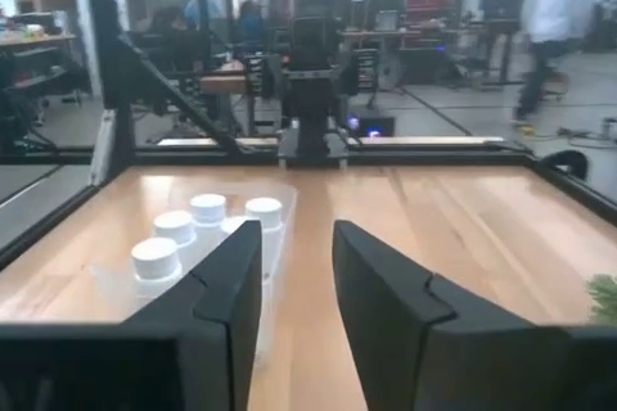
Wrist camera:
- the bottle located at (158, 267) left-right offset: left: 8 cm
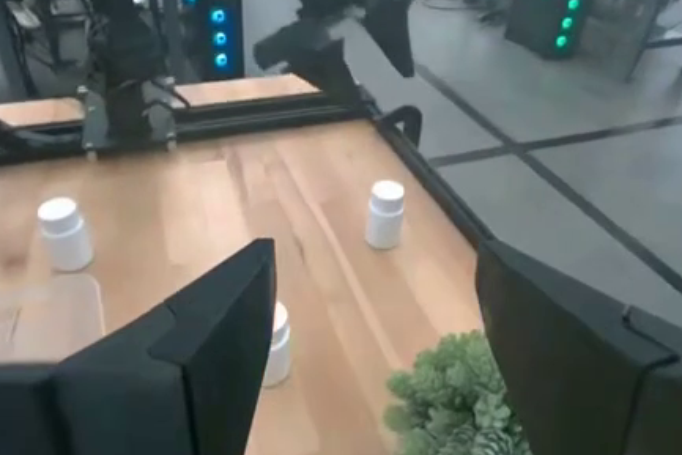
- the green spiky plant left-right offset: right: 7 cm
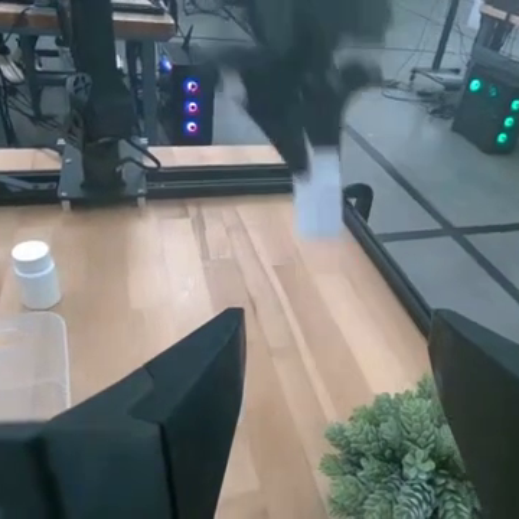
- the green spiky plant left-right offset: right: 6 cm
